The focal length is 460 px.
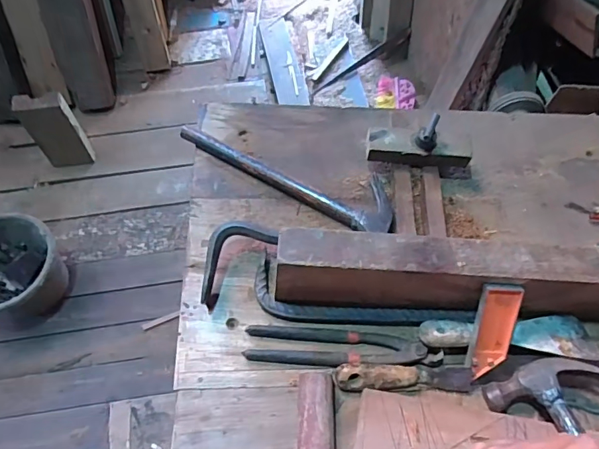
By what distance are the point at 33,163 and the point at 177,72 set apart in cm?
62.7

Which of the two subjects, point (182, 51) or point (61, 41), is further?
point (182, 51)

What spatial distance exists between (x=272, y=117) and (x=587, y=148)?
491 millimetres

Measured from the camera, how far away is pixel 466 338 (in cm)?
50.9

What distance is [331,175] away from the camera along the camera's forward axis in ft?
2.13

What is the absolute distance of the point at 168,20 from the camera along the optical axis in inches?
76.11

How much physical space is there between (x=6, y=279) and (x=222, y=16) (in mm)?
1311

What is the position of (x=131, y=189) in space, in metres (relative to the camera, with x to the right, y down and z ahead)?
(-0.563, -0.117, 1.566)

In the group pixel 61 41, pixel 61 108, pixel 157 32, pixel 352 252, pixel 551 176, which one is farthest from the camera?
pixel 157 32

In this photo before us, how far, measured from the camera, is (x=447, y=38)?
1.37 meters

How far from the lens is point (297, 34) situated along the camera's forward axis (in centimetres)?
188.2

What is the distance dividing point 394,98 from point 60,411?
4.580 feet

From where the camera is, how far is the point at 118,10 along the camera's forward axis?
5.839ft

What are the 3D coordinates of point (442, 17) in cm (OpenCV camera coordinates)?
(43.8, -63.2, 140.0)

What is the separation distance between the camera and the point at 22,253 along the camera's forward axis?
4.447 ft

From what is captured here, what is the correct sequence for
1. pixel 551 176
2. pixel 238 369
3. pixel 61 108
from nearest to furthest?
pixel 238 369
pixel 551 176
pixel 61 108

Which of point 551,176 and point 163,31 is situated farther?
point 163,31

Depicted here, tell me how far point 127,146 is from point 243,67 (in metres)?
0.54

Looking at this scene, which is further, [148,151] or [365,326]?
[148,151]

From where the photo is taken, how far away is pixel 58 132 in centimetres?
148.8

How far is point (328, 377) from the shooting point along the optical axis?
1.642 feet

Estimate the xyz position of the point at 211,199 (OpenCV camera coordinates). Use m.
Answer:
(-0.116, -0.033, 0.613)

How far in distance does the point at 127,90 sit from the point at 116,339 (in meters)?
0.96
